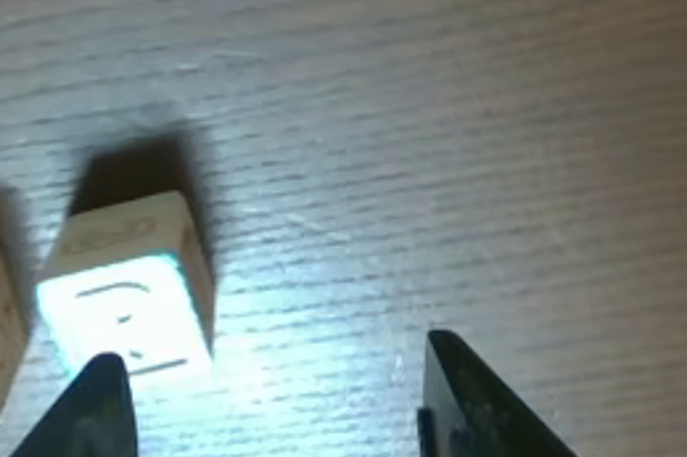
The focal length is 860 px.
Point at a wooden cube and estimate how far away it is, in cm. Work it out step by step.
Location: (130, 281)
Endpoints: (104, 208), (147, 380)
Apparent size = √((147 − 104)² + (380 − 208)²) = 177 px
Physical size ≈ 3.9 cm
Depth = focal length × physical size ÷ apparent size = 860 × 3.9 ÷ 177 = 18.9 cm
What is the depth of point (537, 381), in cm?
21.6
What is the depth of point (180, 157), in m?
0.20
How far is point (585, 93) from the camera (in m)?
0.19
